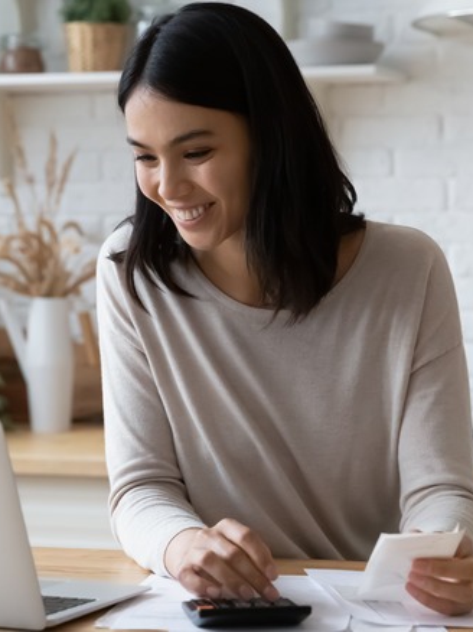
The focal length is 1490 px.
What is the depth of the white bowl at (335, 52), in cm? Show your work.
Endpoints: (290, 50), (383, 50)
Physical span: about 20.4 cm
Apparent span = 383 - 290 = 93 px
Depth = focal length * physical span / apparent span = 1490 * 20.4 / 93 = 326.8 cm
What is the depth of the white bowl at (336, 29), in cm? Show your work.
Endpoints: (308, 27), (374, 31)
Physical span: about 14.5 cm
Apparent span = sqrt((374 - 308)^2 + (31 - 27)^2) = 66 px
Depth = focal length * physical span / apparent span = 1490 * 14.5 / 66 = 327.3 cm
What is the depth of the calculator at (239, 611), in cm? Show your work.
Endpoints: (185, 613), (311, 612)
Physical span: about 12.3 cm
Apparent span = sqrt((311 - 185)^2 + (613 - 612)^2) = 126 px
Depth = focal length * physical span / apparent span = 1490 * 12.3 / 126 = 145.5 cm
